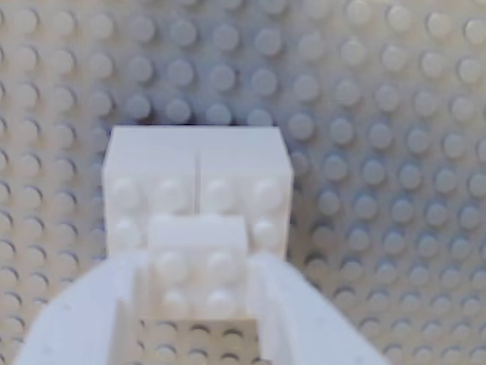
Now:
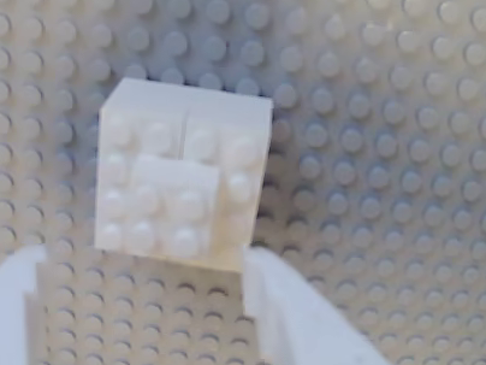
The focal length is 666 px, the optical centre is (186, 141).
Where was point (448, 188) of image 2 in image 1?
[476, 219]
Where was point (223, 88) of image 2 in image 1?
[233, 121]
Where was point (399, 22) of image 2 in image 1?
[423, 43]
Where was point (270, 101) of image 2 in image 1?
[282, 132]
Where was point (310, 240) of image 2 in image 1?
[331, 277]
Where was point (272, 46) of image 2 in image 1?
[286, 73]
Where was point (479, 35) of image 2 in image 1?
out of view
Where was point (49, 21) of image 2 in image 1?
[45, 51]
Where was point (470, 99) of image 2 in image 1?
out of view
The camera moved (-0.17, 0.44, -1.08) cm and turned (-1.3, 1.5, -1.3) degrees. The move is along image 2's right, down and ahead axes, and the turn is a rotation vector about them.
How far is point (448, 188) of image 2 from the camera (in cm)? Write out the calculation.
Same point in image 1: (476, 219)
Lens distortion: too large to triangulate
Depth by eye ≈ 14.3 cm
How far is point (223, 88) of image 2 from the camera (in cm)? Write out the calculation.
Same point in image 1: (233, 121)
Lens distortion: small
With the camera's turn undone = (233, 121) rotated by (1.3, -1.5, 1.3) degrees = (216, 107)
Disparity in y = 107 - 88 = 19 px
Pixels from centre = 107 - 141 = -34 px
Depth = (focal length × move down - pixels from centre × move ahead) / disparity = (666 × 0.44 - (-34) × (-1.08)) / 19 = (293.04 - 36.72) / 19 = 256.32 / 19 = 13.5 cm
